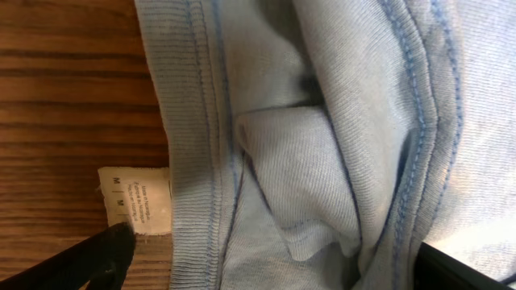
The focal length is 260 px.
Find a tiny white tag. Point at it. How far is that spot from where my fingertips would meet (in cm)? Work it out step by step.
Where the fingertips would meet: at (256, 238), depth ≈ 9.5 cm
Tiny white tag: at (135, 188), depth ≈ 9.0 cm
Forward = object depth − fingertip depth = 9.0 − 9.5 = -0.5 cm
Right of the fingertips ≈ -4.2 cm
Down from the fingertips ≈ -1.9 cm
Distance = √(forward² + right² + down²) = √((-0.5)² + (-4.2)² + (-1.9)²) = 4.6 cm
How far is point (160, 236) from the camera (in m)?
0.10
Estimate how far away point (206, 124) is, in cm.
8.2
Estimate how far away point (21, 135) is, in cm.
8.2
